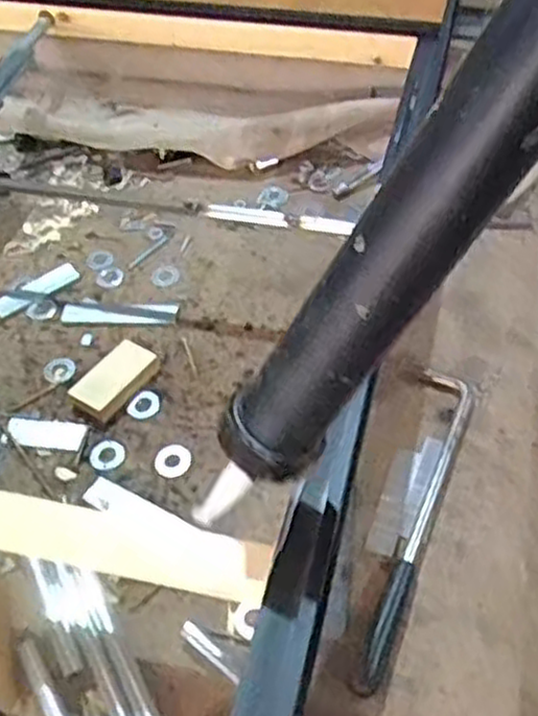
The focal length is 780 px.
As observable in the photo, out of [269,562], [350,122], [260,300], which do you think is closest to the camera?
[269,562]

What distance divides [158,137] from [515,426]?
1.827ft

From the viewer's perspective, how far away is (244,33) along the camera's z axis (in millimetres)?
978

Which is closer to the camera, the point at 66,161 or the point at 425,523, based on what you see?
the point at 425,523

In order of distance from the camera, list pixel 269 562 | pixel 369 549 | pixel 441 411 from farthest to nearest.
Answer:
pixel 441 411 > pixel 369 549 > pixel 269 562

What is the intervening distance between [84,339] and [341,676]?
1.387 feet

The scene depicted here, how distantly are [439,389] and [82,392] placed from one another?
33.3cm

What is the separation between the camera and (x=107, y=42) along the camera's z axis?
3.406ft

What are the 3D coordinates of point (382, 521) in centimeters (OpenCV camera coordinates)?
(9.5, 13.6, 64.9)

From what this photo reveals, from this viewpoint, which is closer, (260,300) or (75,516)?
(75,516)

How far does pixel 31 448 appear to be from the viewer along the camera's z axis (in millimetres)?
724

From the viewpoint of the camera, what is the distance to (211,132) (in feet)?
3.155

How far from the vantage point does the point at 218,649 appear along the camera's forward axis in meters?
0.582

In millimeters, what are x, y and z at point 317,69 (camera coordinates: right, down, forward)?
(62, -369, 989)

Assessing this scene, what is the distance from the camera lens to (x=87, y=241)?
0.910m

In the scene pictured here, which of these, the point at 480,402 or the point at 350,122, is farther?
the point at 350,122

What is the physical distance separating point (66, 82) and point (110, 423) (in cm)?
56.4

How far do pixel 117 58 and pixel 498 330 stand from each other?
64.0 cm

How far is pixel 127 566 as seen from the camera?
1.766 ft

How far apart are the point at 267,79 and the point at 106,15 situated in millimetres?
220

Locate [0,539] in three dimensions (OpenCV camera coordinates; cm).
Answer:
(-18.2, 12.3, 55.1)

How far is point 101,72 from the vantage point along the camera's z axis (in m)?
1.079

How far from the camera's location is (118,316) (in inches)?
32.55
